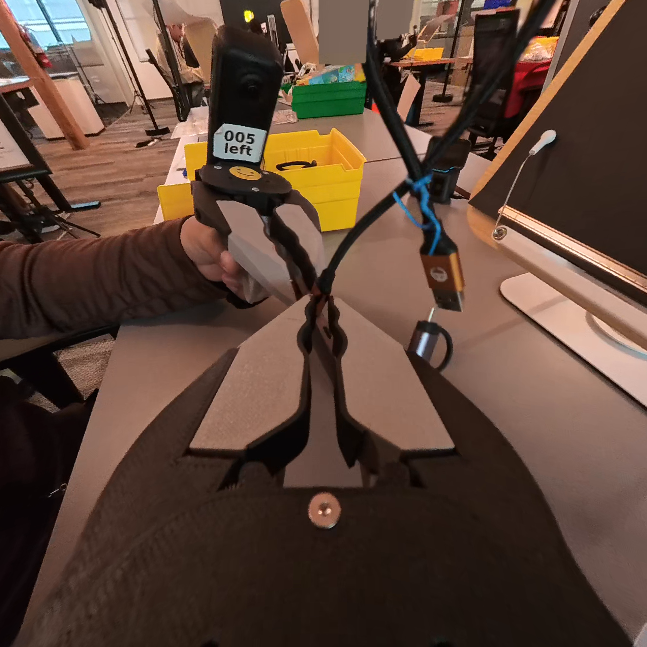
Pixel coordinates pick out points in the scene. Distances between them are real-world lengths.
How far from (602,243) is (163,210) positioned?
46.6cm

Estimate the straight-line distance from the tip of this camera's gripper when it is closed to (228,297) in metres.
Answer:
0.167

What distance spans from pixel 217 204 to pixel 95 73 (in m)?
7.342

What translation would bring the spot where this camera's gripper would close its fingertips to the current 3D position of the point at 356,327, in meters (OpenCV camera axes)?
(0.013, 0.016, -0.046)

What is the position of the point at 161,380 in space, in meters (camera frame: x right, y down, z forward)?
(-0.160, 0.057, 0.267)

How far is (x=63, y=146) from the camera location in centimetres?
414.3

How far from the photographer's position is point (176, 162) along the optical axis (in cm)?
75.8

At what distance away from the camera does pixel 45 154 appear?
12.620 feet

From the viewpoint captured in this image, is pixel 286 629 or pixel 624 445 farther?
pixel 624 445

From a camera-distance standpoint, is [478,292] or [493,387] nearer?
[493,387]

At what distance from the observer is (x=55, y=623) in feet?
0.132

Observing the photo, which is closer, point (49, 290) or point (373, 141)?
point (49, 290)

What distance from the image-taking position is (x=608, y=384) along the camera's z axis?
0.241m

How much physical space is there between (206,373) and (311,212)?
6.84 inches

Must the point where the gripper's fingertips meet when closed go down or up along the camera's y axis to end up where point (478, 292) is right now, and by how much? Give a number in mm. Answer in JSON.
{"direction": "up", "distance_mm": 23}

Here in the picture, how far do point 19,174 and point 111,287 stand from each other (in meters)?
0.546

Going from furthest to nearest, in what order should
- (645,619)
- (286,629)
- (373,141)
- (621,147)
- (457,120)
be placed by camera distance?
(373,141)
(621,147)
(645,619)
(457,120)
(286,629)

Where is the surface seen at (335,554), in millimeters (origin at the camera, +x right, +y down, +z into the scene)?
(2, 38, 44)

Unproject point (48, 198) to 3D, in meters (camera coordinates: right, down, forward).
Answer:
(-2.683, -1.221, 2.647)

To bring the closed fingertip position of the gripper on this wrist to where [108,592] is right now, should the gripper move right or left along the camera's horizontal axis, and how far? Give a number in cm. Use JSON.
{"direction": "left", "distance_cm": 3.1}

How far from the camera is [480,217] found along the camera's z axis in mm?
286

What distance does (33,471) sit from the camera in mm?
278

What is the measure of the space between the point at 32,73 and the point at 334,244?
5.324 meters

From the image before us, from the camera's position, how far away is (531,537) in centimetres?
5.0

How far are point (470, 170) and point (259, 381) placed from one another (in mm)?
735

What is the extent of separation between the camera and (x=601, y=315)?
0.196 meters

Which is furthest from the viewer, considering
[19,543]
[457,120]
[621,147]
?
[19,543]
